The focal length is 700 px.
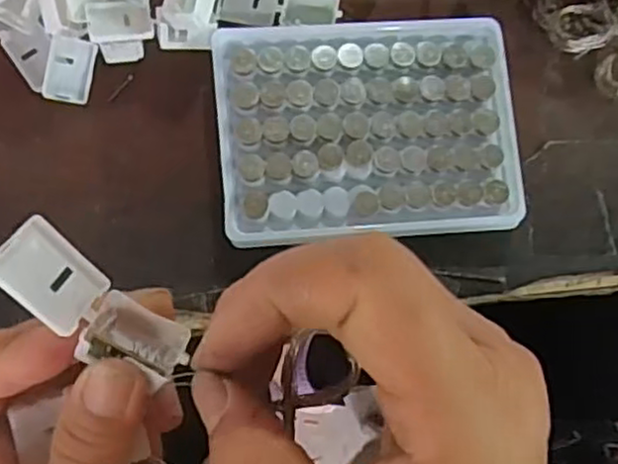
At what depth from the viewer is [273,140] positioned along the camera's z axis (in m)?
0.30

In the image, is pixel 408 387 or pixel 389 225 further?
pixel 389 225

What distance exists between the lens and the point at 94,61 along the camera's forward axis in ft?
1.01

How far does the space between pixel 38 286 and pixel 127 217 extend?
0.14 m

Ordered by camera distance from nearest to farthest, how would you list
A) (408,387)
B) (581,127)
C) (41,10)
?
(408,387) → (41,10) → (581,127)

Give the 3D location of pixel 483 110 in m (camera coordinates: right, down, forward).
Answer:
(0.078, -0.054, 0.316)

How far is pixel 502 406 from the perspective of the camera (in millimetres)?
148

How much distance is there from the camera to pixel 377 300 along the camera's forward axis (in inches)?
5.53

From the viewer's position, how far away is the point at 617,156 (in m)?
0.33

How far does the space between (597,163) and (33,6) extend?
26.4cm

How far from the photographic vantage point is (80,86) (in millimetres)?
309

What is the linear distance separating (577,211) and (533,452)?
19.6 cm

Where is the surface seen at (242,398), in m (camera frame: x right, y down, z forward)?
(-0.016, 0.041, 0.170)

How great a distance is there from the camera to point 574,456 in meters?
0.21

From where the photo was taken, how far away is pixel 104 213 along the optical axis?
0.31 metres

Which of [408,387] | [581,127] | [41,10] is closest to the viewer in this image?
[408,387]

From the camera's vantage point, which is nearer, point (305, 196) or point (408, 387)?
point (408, 387)

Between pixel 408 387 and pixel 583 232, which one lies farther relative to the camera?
pixel 583 232

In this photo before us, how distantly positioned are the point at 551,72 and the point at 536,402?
0.732ft

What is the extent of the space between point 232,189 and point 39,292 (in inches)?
5.20

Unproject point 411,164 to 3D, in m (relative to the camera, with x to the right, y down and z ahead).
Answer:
(0.044, -0.029, 0.304)

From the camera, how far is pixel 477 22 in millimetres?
323

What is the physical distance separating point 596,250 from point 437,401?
213 mm
